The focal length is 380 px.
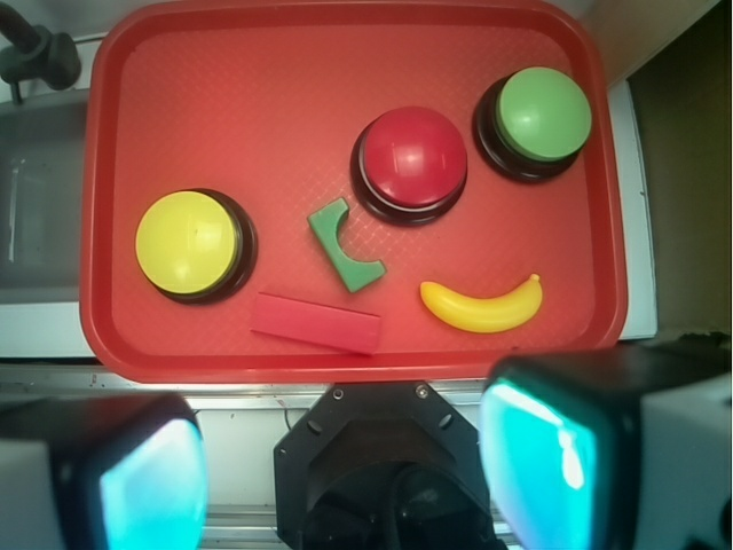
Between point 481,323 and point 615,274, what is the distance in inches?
4.40

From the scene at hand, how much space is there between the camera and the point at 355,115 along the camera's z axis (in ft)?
0.949

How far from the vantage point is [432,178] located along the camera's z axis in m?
0.250

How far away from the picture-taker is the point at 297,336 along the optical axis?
262mm

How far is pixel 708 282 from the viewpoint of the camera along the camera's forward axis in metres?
0.249

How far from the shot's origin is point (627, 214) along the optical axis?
0.297 meters

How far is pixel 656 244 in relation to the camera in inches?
11.51

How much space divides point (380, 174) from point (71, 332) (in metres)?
0.263

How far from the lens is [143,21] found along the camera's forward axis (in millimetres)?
281

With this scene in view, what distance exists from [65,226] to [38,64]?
13.1cm

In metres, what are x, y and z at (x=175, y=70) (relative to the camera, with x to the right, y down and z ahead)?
(-0.136, -0.166, 0.288)

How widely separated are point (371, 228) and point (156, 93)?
200 millimetres

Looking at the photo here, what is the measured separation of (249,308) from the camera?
27.9cm

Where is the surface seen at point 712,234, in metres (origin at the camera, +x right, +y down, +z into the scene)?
(0.260, -0.033, 0.243)

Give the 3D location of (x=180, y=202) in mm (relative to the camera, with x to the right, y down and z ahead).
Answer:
(-108, -50, 240)

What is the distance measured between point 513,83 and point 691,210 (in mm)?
165

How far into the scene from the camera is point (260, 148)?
0.286 m

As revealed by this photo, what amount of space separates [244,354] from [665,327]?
0.334 metres
